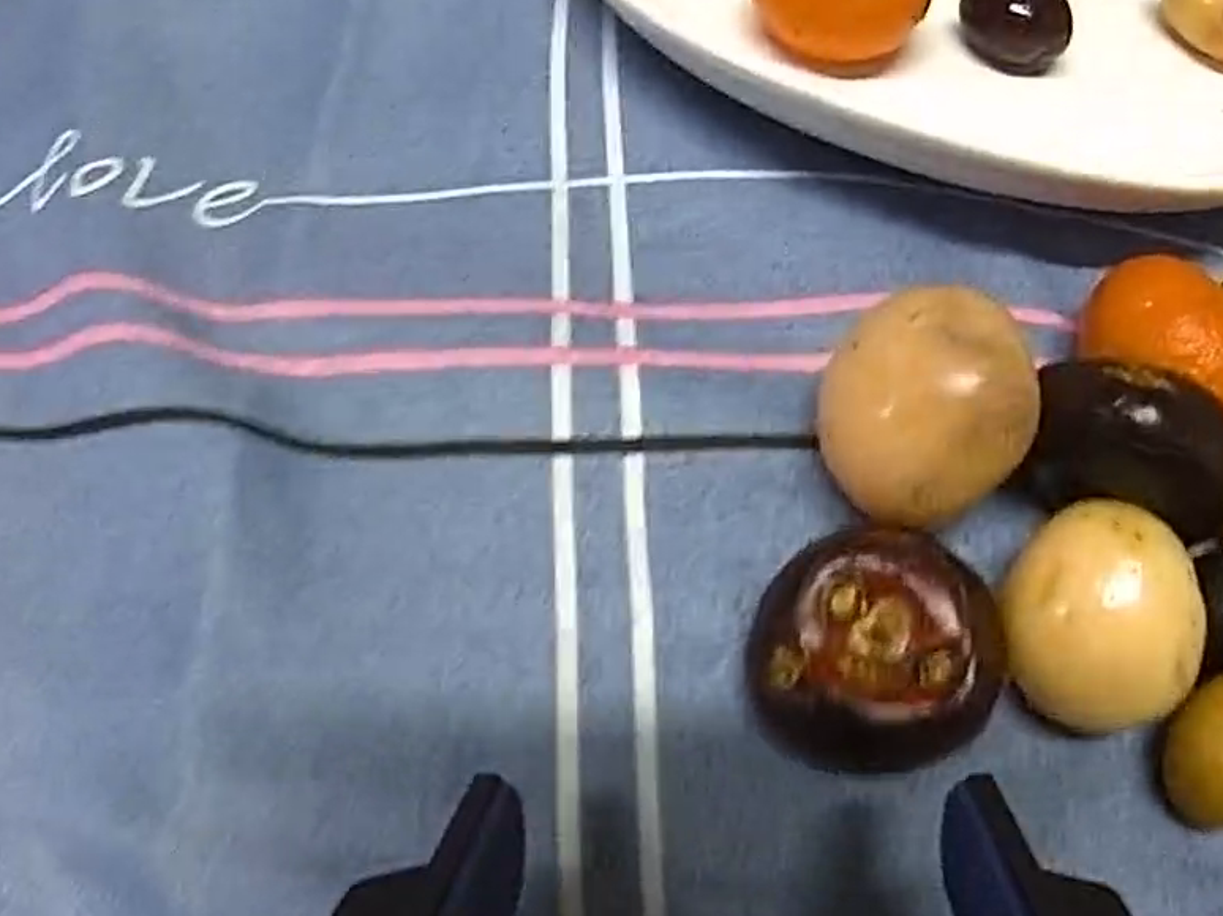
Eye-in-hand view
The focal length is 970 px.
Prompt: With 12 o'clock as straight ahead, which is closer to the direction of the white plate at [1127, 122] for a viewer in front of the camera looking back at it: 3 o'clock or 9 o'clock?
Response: 9 o'clock.

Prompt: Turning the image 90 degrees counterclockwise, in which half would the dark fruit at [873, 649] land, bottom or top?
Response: Top.

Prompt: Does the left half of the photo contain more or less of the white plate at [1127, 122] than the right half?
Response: Less.

